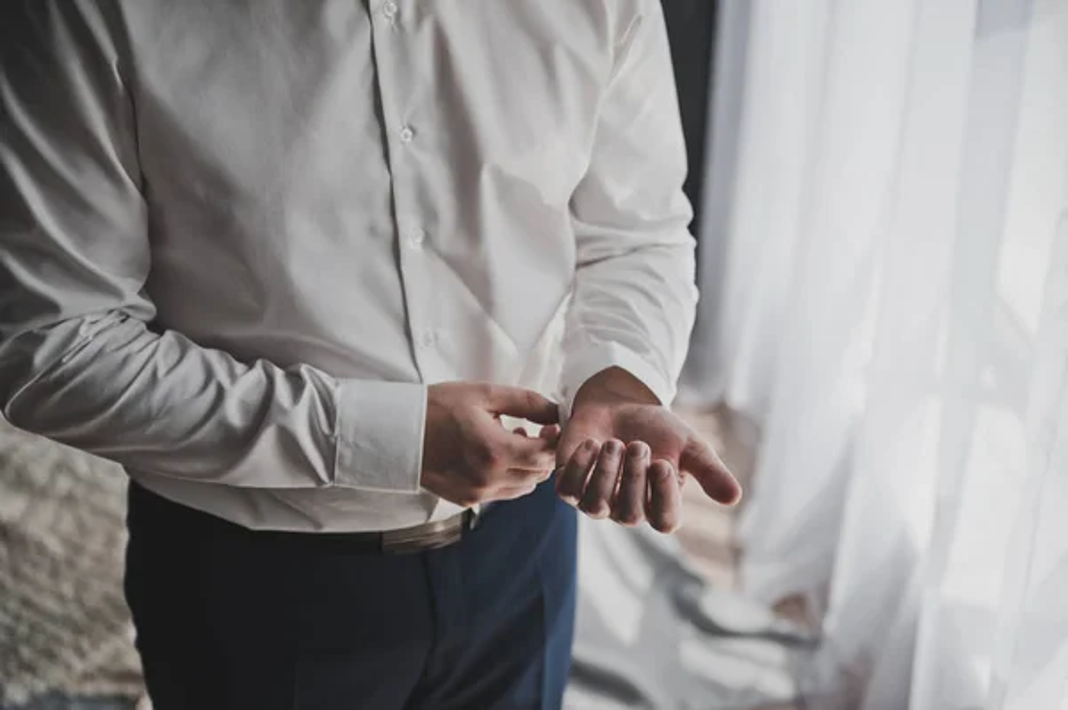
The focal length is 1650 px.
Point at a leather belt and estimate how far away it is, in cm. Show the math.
Position in the image: (426, 534)
Edges: (356, 534), (477, 520)
Size in the image = √((477 − 356)² + (534 − 520)²) = 122 px
Real size ≈ 10.6 cm
Distance from the camera = focal length × real size / size in the image = 1650 × 10.6 / 122 = 143.4 cm
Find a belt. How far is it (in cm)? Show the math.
Position in the image: (340, 541)
Edges: (130, 516), (458, 541)
Size in the image = √((458 − 130)² + (541 − 516)²) = 329 px
Real size ≈ 28.6 cm
Distance from the camera = focal length × real size / size in the image = 1650 × 28.6 / 329 = 143.4 cm
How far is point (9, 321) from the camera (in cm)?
129.2
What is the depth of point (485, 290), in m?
1.415
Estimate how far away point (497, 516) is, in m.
1.484
